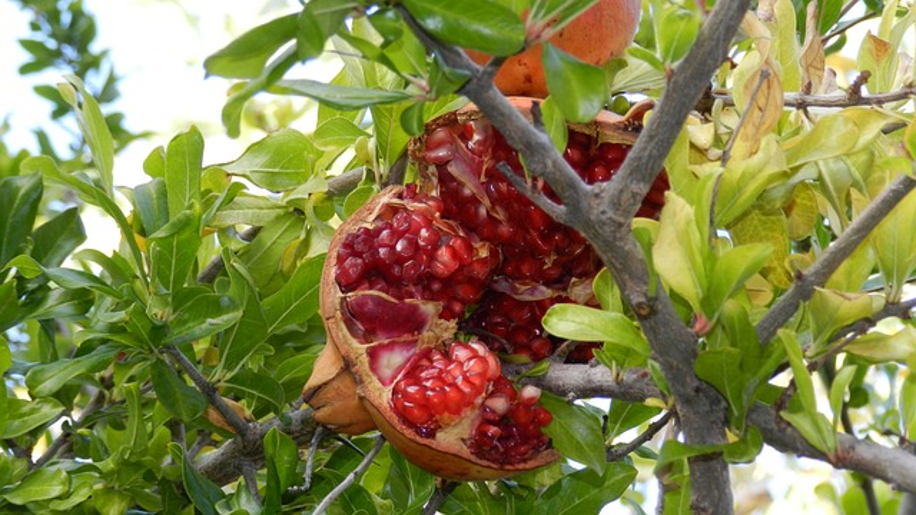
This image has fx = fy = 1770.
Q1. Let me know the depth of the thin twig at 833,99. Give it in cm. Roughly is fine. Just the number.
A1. 56

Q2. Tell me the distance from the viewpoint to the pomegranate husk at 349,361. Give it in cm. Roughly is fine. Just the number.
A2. 57

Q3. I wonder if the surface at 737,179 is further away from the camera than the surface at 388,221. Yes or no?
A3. no

